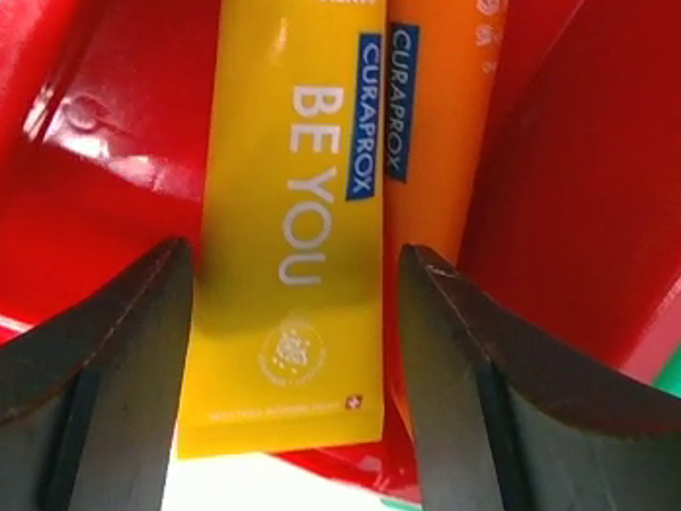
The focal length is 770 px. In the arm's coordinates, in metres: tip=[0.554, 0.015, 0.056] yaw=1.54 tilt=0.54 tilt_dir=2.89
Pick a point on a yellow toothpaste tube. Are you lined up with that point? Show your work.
Yellow toothpaste tube: at (285, 352)
Going straight down, the gripper lands at: (291, 259)
Error right in the image ≈ -0.001 m
Error up in the image ≈ -0.017 m
Image right, in the arm's axes = (cos(yaw), sin(yaw)) = (cos(1.54), sin(1.54)) = (0.031, 1.000)
Image up, in the arm's axes = (-sin(yaw), cos(yaw)) = (-1.000, 0.031)
Move = error right × image right + error up × image up = -0.001 × (0.031, 1.000) + (-0.017) × (-1.000, 0.031) = (0.017, -0.002) m
Goal = tip + move = (0.554, 0.015) + (0.017, -0.002) = (0.571, 0.013) m
Distance to move = √(0.017² + (-0.002)²) = 0.017 m
Lined up (within 0.02 m)? 0.017 < 0.02, so yes
